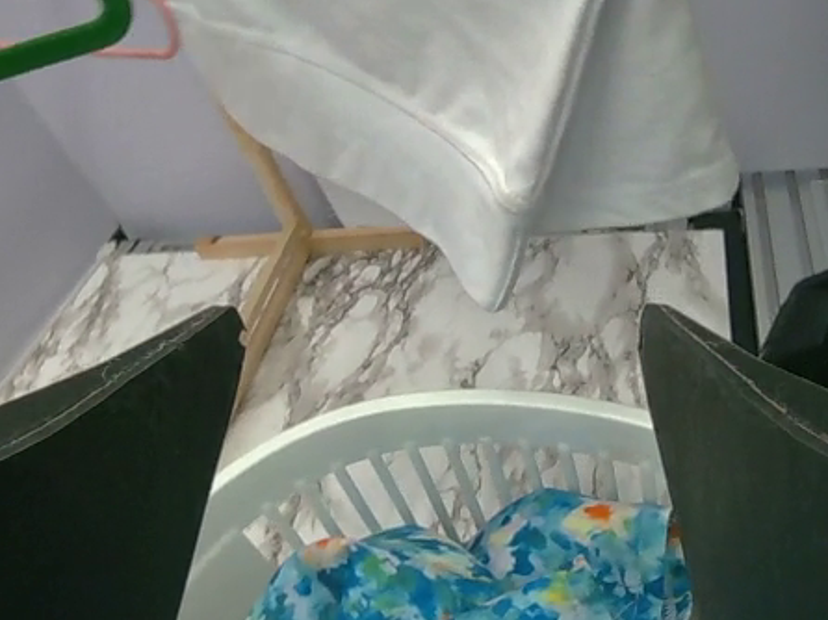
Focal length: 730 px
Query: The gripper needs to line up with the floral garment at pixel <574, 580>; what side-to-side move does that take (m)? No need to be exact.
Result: right by 0.05 metres
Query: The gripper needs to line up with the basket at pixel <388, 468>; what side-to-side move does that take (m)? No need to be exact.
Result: left by 0.04 metres
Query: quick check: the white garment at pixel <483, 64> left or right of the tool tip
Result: right
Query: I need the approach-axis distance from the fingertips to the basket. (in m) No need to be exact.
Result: 0.09 metres
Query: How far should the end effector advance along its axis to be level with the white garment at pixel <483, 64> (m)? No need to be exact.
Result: 0.18 metres
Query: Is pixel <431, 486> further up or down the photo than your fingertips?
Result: down
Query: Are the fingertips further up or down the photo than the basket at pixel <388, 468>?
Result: up
